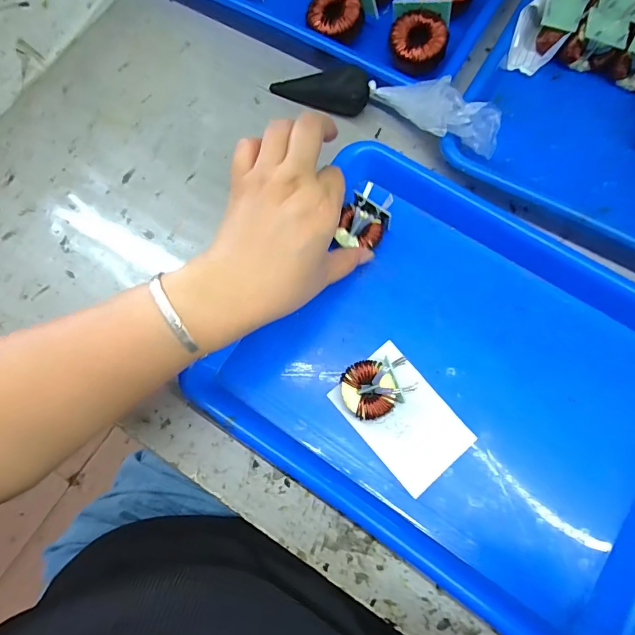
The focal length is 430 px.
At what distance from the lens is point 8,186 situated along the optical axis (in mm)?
377

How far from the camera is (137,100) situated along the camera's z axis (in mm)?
398

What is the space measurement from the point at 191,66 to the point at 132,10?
100mm

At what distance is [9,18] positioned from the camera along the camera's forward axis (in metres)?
0.362

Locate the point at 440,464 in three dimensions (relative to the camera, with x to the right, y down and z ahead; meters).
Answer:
(0.088, 0.104, 0.302)

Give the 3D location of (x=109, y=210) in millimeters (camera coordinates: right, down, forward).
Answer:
(-179, -92, 367)

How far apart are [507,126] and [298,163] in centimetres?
22.4

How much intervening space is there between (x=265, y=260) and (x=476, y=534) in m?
0.232

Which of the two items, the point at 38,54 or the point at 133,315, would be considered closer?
the point at 133,315

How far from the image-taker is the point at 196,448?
1.025ft

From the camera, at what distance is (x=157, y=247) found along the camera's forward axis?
0.357 m

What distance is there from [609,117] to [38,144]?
1.695ft

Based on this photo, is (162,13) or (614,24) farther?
(162,13)

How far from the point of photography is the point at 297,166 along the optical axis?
261mm

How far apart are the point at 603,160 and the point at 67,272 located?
0.464m

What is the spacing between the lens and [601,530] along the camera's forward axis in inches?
11.25

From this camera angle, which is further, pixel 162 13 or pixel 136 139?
pixel 162 13

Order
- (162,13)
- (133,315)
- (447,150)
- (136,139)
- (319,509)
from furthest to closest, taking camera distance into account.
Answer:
(162,13)
(136,139)
(447,150)
(319,509)
(133,315)

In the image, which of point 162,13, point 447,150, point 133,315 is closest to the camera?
point 133,315

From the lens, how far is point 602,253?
1.154ft

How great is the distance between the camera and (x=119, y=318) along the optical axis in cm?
23.4

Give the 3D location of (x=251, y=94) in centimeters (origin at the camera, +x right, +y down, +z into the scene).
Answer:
(-6.1, -20.7, 39.5)

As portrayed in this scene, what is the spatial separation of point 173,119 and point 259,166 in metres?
0.181
